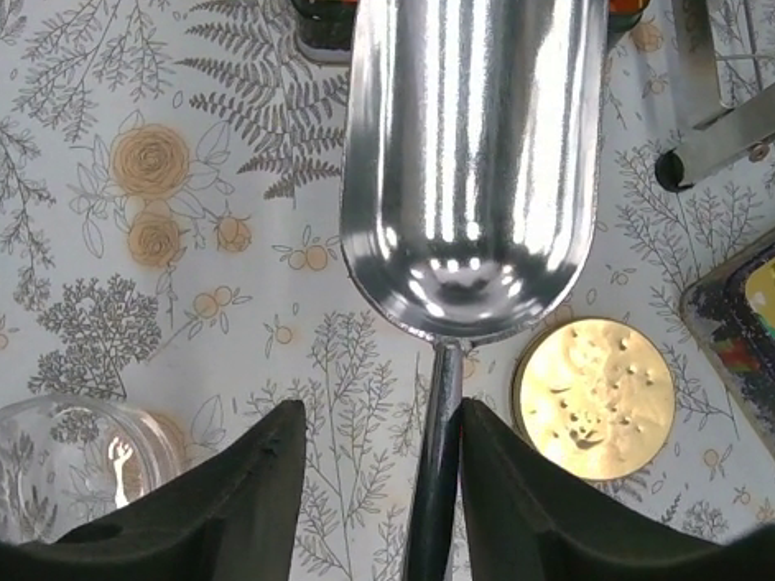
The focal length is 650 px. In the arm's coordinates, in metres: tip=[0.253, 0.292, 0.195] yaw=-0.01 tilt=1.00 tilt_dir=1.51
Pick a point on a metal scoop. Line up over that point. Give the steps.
Metal scoop: pixel (473, 117)
Spot straight below the gripper: (354, 415)
Offset right in the picture ≈ 0.019 m
Offset up in the picture ≈ 0.066 m
Picture right, in the arm's axes = (cos(yaw), sin(yaw)) = (cos(-0.01), sin(-0.01)) = (1.000, -0.010)
Picture up, in the arm's axes = (-sin(yaw), cos(yaw)) = (0.010, 1.000)
Move = offset right × picture right + offset up × picture up = 0.019 × (1.000, -0.010) + 0.066 × (0.010, 1.000) = (0.020, 0.066) m
Goal = tip + move = (0.253, 0.292) + (0.020, 0.066) = (0.273, 0.358) m
Distance to move = √(0.020² + 0.066²) = 0.069 m
Lined up to begin with (within 0.02 m)? 0.069 ≥ 0.02, so no
